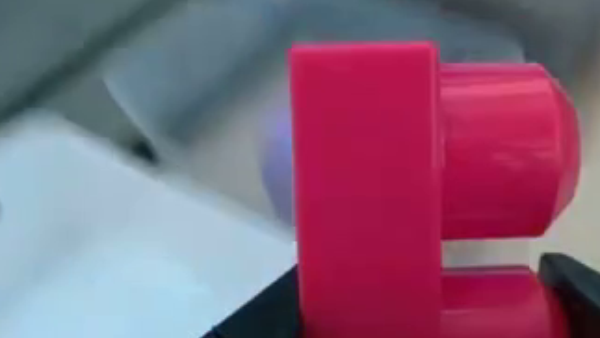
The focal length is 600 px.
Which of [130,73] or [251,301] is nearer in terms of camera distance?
[251,301]

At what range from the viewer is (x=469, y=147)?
82mm

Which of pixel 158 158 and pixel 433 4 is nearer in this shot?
pixel 158 158

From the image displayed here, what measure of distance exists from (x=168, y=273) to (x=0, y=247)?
85mm

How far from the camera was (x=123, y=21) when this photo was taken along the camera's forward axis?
215.4cm

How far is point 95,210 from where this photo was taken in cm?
33.5

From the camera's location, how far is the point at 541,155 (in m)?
0.082

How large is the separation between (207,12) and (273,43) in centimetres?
5.8

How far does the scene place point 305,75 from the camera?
3.04 inches

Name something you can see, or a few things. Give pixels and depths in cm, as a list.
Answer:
- small red two-stud brick (409,268): 7.8 cm

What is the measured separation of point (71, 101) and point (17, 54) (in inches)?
14.86

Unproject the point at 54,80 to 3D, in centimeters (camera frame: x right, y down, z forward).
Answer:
(-75.4, -27.4, 200.3)

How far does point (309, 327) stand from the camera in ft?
0.266

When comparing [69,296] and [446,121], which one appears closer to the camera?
[446,121]

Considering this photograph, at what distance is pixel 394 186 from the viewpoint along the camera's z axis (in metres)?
0.077

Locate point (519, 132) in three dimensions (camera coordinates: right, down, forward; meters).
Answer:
(0.031, -0.005, 0.082)

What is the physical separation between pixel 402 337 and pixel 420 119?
0.029m

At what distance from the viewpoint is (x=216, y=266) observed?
0.310 metres
